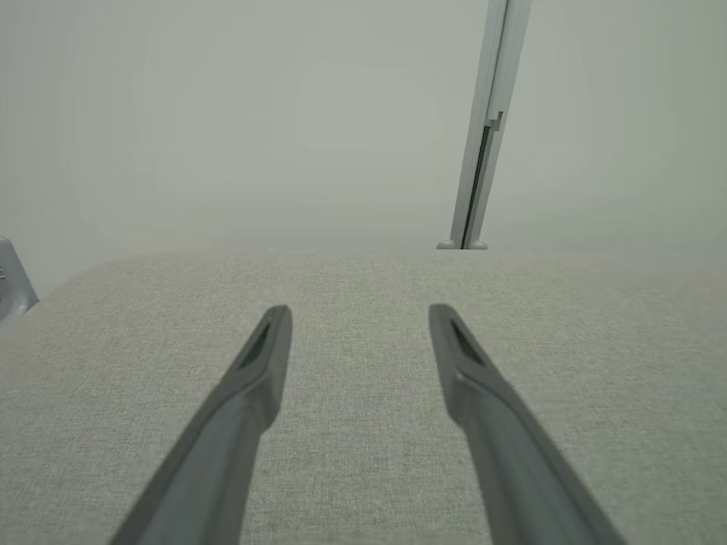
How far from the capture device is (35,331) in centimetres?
32.7

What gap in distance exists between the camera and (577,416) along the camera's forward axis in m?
0.236

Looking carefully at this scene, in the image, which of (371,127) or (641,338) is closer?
(641,338)

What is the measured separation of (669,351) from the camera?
0.294 metres

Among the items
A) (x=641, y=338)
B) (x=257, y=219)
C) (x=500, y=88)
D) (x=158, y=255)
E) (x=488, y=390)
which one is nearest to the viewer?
(x=488, y=390)

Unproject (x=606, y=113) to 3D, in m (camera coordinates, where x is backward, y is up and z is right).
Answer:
(-0.706, 0.308, 0.467)

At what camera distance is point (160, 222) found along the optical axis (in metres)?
0.797

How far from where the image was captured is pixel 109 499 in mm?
190

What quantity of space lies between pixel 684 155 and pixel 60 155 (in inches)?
49.43

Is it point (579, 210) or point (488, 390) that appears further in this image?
point (579, 210)

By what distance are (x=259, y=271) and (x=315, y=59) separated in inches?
17.56

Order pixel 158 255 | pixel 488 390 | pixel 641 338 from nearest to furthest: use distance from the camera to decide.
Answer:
pixel 488 390, pixel 641 338, pixel 158 255

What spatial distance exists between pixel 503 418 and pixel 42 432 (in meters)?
0.288

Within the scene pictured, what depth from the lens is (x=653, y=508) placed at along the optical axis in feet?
0.616

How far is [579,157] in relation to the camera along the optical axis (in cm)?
74.8

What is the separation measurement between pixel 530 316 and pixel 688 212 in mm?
767

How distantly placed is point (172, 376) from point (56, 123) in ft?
2.318

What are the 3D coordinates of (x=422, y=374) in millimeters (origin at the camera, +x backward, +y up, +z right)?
(-267, -74, 43)

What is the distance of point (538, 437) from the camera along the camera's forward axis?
0.210 feet

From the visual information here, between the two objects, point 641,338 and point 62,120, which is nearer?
point 641,338

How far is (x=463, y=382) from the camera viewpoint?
0.080m

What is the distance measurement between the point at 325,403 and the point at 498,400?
18.9 cm

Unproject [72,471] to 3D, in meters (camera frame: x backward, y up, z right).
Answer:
(-0.204, -0.114, -0.166)
